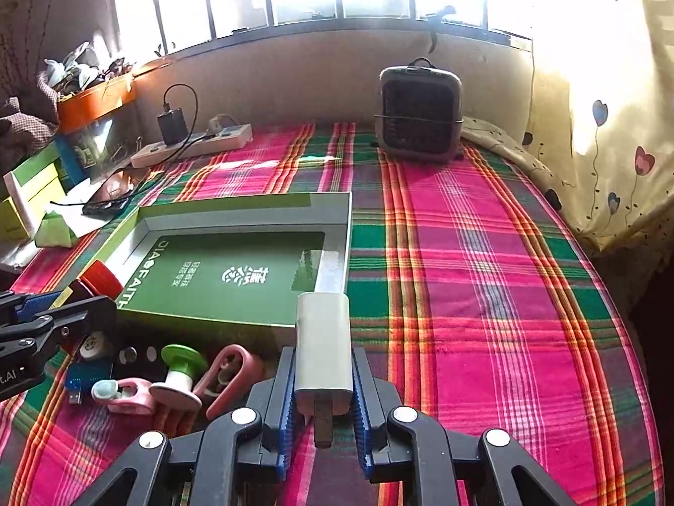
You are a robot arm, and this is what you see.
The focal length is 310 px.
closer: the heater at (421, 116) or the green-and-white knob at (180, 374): The green-and-white knob.
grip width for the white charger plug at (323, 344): 1.9 centimeters.
